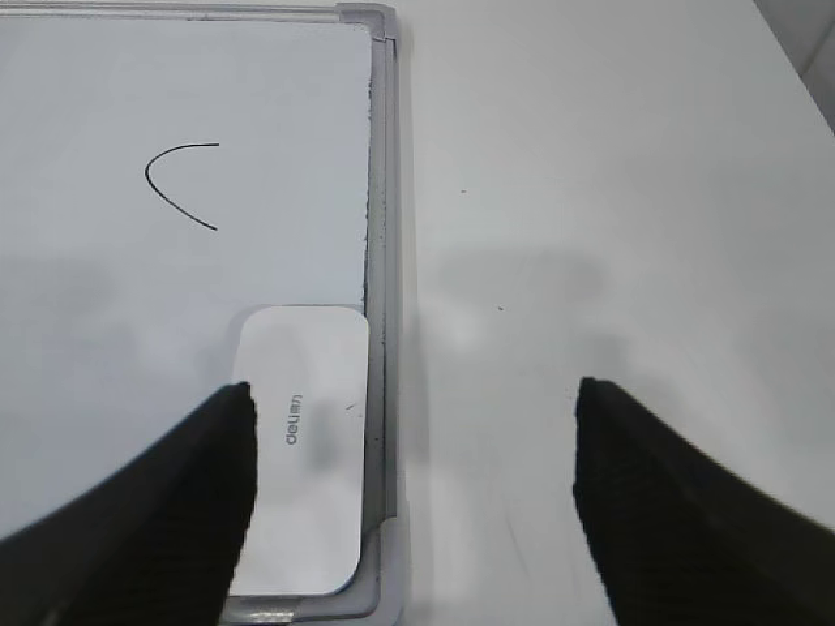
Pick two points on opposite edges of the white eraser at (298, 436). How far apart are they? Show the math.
Physical size ≈ 14.6 cm
Edge pixels: (295, 599), (302, 307)
Size in the image = sqrt((302 - 295)^2 + (599 - 307)^2) = 292 px
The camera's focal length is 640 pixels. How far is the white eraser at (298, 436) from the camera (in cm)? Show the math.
Distance from the camera = focal length * physical size / size in the image = 640 * 14.6 / 292 = 32.0 cm
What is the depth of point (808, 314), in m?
0.395
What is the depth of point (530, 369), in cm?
36.0
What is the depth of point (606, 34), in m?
0.554
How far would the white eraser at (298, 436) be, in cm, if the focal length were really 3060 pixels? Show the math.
Distance from the camera = focal length * physical size / size in the image = 3060 * 14.6 / 292 = 153.0 cm
